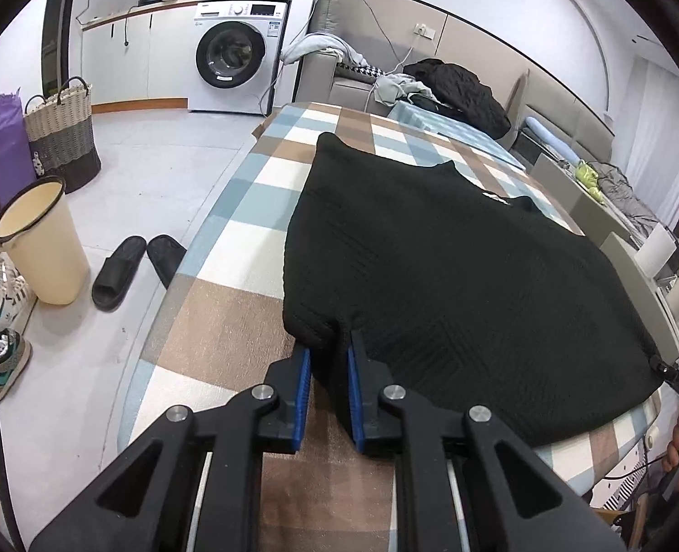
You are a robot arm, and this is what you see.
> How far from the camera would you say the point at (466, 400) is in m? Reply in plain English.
The depth is 0.147 metres.
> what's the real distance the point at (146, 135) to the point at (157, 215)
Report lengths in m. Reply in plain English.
I get 0.993 metres.
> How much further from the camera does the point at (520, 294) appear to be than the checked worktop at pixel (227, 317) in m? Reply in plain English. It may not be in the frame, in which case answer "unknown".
About 0.071 metres further away.
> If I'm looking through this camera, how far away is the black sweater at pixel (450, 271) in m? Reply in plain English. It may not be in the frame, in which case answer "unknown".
The depth is 0.220 metres.
